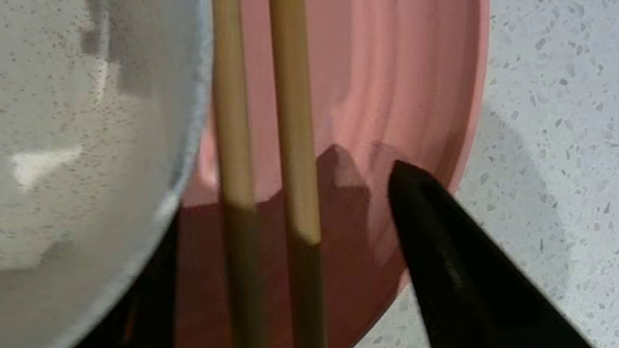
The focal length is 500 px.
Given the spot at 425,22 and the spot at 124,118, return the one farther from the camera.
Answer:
the spot at 425,22
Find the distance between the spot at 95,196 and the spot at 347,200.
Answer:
0.070 m
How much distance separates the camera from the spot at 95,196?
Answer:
0.120 m
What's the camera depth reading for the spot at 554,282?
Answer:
0.203 m
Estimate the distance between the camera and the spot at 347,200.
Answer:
0.147 m
